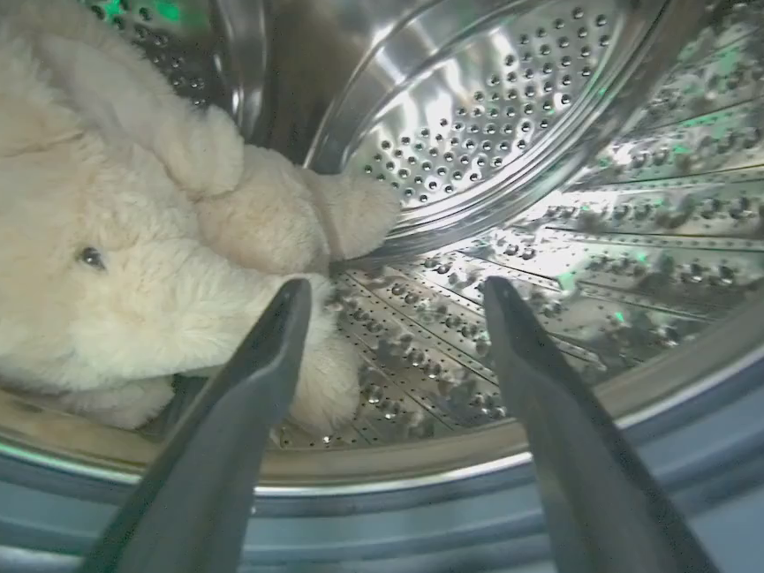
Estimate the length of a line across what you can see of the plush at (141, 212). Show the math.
Actual span ≈ 13.4 cm
Edge pixels: (37, 391), (201, 111)
Span in pixels = √((201 - 37)² + (391 - 111)²) = 324 px
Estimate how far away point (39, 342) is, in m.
0.155
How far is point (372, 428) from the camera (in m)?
0.214
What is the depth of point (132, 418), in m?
0.175
